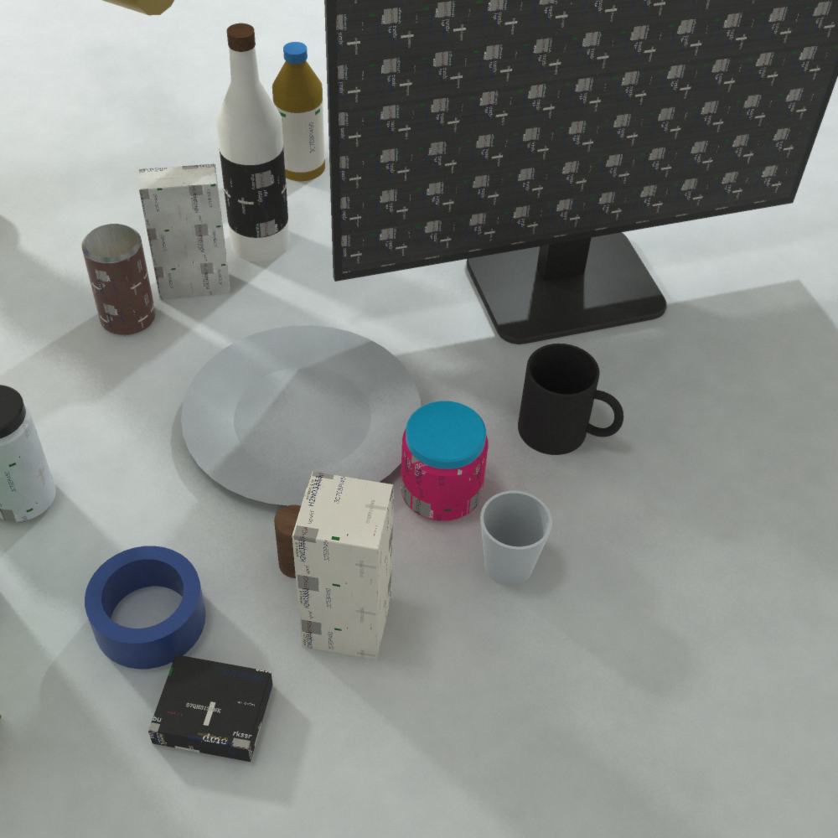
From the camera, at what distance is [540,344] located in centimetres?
136.9

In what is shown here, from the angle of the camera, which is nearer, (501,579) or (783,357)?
(501,579)

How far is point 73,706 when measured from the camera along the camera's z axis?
104.6 cm

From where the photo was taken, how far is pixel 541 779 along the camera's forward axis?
39.95 inches

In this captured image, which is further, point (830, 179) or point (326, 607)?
point (830, 179)

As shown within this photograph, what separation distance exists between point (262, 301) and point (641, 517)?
532 millimetres

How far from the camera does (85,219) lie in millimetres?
1491

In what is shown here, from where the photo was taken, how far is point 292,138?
150.7 cm

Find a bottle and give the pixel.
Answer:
[300,115]

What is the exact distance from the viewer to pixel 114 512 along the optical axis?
1.19m

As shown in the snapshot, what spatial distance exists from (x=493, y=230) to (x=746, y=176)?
0.32m

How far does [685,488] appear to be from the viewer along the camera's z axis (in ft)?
4.05

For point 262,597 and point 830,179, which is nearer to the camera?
point 262,597

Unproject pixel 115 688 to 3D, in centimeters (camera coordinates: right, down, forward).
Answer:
(-28.2, 25.0, 105.9)

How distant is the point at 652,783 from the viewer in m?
1.02

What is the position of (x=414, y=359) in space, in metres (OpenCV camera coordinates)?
(-0.005, -0.070, 1.346)

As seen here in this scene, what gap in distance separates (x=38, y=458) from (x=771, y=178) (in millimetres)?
913

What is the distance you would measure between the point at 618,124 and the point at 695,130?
3.99 inches
